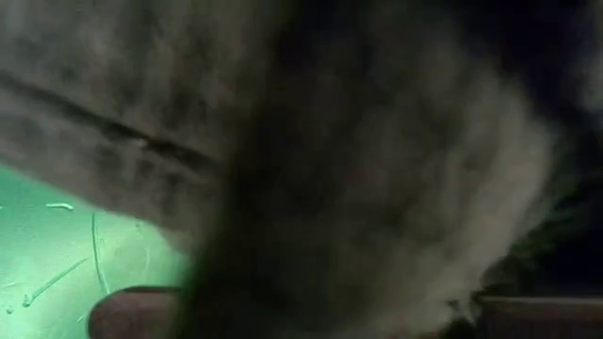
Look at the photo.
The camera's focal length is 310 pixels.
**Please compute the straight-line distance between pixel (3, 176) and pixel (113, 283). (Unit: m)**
Somewhere around 0.052 m.

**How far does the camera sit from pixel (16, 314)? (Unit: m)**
It's about 0.097 m away.

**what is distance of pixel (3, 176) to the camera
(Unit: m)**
That's 0.103 m.

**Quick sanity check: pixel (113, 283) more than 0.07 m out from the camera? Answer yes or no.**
Yes

